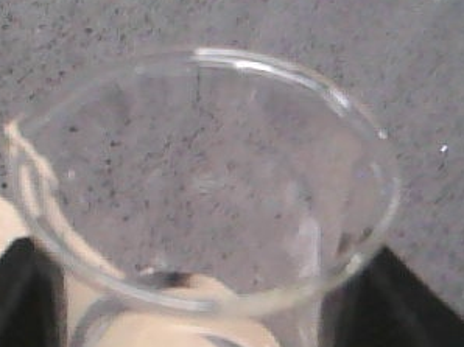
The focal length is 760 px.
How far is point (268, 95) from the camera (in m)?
0.122
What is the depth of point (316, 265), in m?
0.117
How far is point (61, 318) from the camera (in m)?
0.103
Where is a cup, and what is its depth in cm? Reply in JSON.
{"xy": [207, 192], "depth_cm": 12.9}
